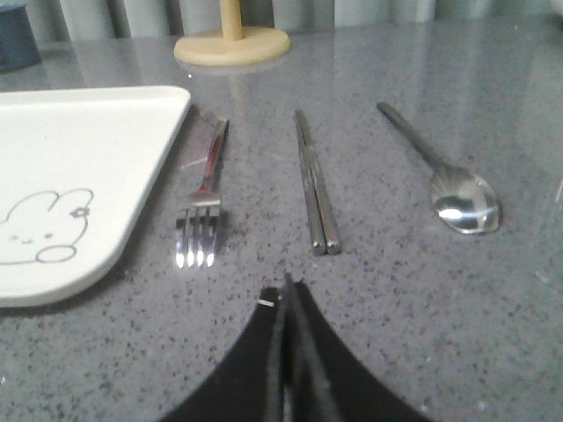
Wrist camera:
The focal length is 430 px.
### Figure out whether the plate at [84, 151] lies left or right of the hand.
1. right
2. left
2

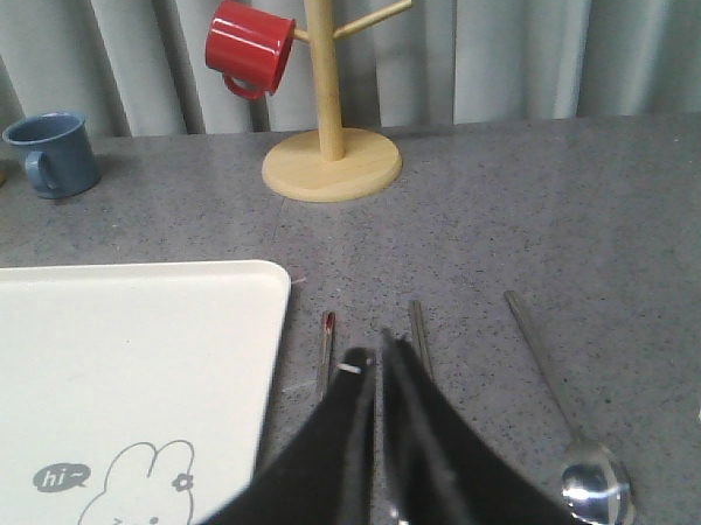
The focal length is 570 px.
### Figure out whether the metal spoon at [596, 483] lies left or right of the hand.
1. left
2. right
2

